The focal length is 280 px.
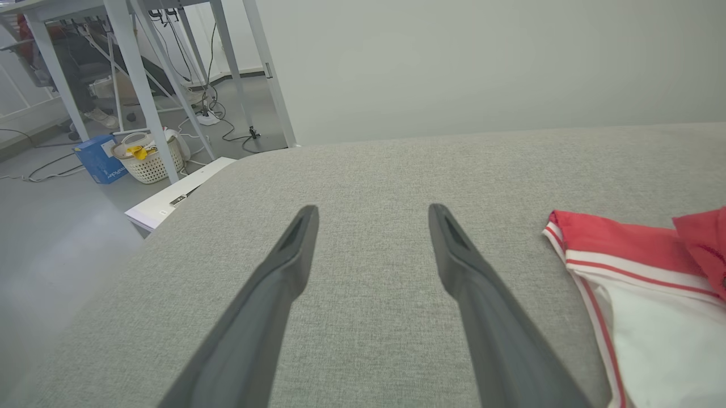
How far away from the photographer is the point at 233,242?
276 mm

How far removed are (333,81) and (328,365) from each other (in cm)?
55.0

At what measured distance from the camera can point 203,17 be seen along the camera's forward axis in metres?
2.206

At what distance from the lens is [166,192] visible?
0.766 metres

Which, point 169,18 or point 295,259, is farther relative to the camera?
point 169,18

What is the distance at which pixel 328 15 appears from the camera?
1.704ft

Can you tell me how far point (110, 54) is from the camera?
1.912 m

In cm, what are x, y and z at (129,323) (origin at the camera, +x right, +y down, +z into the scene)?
(-19.1, 10.5, 21.9)

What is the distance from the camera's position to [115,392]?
176 mm

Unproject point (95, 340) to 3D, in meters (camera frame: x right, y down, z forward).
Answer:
(-0.214, 0.117, 0.211)

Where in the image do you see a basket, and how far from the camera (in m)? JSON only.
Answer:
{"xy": [150, 158], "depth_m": 1.147}

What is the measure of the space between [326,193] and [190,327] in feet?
0.571

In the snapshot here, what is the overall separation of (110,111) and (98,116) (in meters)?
0.110

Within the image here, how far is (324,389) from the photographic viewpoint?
0.163 meters

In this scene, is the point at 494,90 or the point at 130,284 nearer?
the point at 130,284

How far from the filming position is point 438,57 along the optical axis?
52.3 centimetres

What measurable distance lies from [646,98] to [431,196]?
0.579m

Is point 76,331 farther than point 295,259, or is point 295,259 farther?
point 76,331
